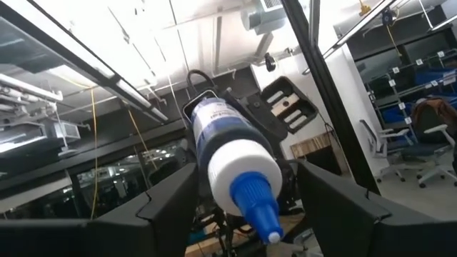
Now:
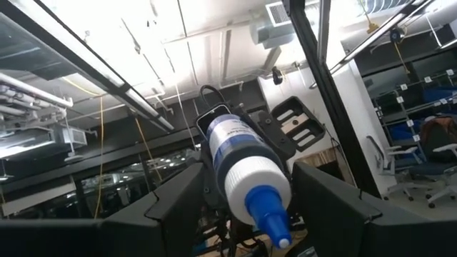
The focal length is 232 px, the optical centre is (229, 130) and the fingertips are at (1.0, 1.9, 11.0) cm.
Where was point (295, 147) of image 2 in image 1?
[287, 129]
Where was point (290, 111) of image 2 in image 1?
[280, 92]
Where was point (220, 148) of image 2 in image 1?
[203, 133]
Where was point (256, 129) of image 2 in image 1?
[244, 112]
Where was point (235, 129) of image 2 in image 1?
[218, 112]
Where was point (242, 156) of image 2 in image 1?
[226, 140]
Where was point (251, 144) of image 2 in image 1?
[236, 127]
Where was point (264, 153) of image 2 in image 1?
[251, 136]
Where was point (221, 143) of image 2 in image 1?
[203, 127]
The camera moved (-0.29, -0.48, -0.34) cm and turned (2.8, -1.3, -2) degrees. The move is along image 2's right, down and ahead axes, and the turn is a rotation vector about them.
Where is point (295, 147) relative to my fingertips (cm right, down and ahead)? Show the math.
Match in image 1: (287, 129)
Lens distortion: small
With the camera's turn undone = (287, 129) rotated by (-2.8, 1.3, 2) degrees = (293, 143)
Shift in y = 143 - 147 = -4 px, too small to triangulate
Depth: about 25.4 cm
Right of the camera = (x - centre x) * depth / focal length = (295 - 229) * 25.4 / 232 = 7.2 cm
Down from the camera = (y - centre y) * depth / focal length = (147 - 130) * 25.4 / 232 = 1.9 cm
From the fingertips = (right, down, depth) - fingertips = (7.2, 1.9, 25.4) - (1.0, 1.9, 11.0) = (6.2, 0.0, 14.4) cm
Is that point where the fingertips would close? no
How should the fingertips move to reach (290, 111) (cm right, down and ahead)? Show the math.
Match in image 1: (280, 92)
Lens distortion: small
With the camera's turn undone = (280, 92) rotated by (-2.8, 1.3, 2) degrees = (286, 105)
Shift in y = 105 - 111 = -6 px, too small to triangulate
Depth: about 26.4 cm
Right of the camera = (x - centre x) * depth / focal length = (290 - 229) * 26.4 / 232 = 6.9 cm
Down from the camera = (y - centre y) * depth / focal length = (111 - 130) * 26.4 / 232 = -2.2 cm
From the fingertips = (right, down, depth) - fingertips = (6.9, -2.2, 26.4) - (1.0, 1.9, 11.0) = (5.9, -4.1, 15.4) cm
Is that point where the fingertips would close? no
